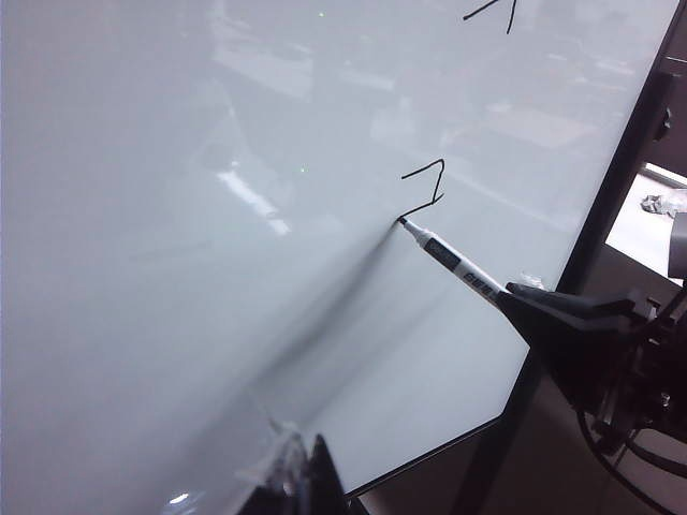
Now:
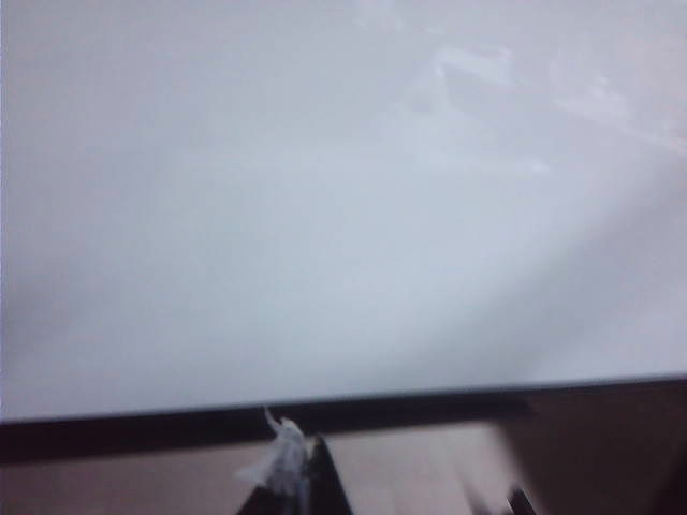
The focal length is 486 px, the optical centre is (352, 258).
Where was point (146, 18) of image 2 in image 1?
out of view
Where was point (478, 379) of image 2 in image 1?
out of view
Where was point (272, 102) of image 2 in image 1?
out of view
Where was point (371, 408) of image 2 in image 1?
out of view
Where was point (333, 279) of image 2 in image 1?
out of view
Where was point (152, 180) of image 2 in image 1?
out of view
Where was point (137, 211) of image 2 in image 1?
out of view
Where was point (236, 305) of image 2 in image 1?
out of view
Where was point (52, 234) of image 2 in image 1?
out of view
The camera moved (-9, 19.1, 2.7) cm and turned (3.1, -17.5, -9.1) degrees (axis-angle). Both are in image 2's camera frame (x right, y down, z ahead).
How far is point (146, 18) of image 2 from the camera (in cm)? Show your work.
In image 1: out of view, so can't triangulate
Estimated depth ≈ 28.0 cm
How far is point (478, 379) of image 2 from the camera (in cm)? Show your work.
In image 1: out of view, so can't triangulate
Estimated depth ≈ 47.7 cm
